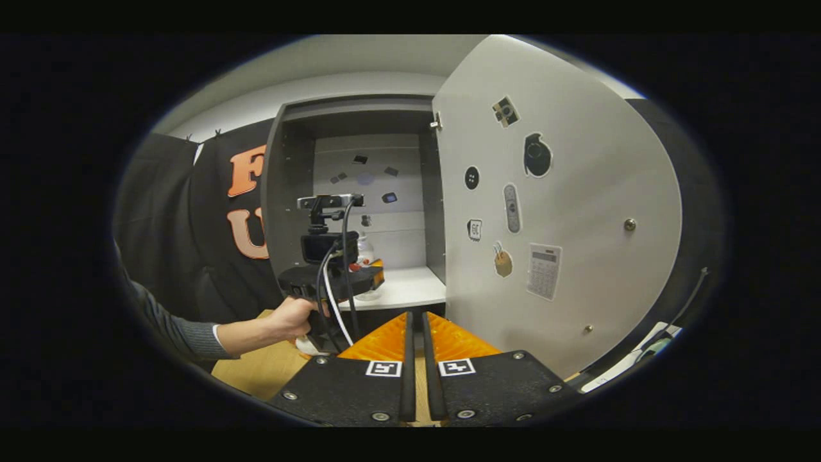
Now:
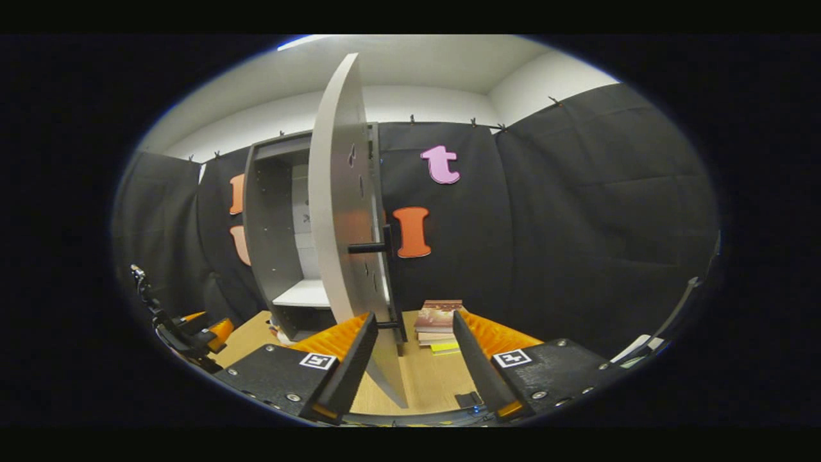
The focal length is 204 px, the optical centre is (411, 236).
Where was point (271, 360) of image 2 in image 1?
on the gripper
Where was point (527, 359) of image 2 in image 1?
on the gripper
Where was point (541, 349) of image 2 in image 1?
on the gripper
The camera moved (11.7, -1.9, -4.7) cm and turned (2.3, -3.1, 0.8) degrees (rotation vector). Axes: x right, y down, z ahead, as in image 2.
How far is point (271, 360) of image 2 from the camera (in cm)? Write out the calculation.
Same point in image 1: it moves with the camera, so can't triangulate
Estimated depth ≈ 5.5 cm
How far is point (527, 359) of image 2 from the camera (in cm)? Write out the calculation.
Same point in image 1: it moves with the camera, so can't triangulate
Estimated depth ≈ 5.8 cm
